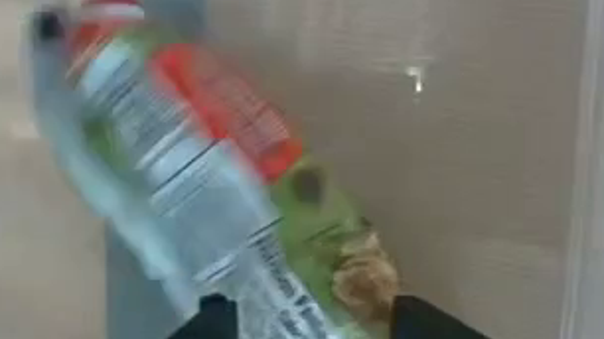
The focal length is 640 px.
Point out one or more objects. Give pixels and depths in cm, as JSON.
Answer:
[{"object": "granola bar", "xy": [222, 245], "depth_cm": 12.6}]

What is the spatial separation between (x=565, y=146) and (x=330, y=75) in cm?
4.9

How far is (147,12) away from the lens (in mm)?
149

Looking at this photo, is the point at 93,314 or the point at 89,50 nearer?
the point at 89,50

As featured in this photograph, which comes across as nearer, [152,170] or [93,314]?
[152,170]

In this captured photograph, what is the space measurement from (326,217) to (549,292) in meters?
0.05

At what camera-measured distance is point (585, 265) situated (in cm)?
13.3

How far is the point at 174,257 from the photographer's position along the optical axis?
0.13 metres

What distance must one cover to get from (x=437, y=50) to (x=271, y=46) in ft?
0.12

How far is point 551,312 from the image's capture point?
0.14m

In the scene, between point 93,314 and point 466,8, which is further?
point 93,314

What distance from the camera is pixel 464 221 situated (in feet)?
0.45

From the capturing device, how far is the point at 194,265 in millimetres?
129

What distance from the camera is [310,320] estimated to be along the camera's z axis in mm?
123

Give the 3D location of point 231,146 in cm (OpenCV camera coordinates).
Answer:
(-1.4, -0.4, 12.4)

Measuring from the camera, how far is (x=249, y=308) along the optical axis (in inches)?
4.96

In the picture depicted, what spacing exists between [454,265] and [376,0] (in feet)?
0.19

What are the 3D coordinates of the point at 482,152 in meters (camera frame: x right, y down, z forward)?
(0.036, -0.003, 0.134)
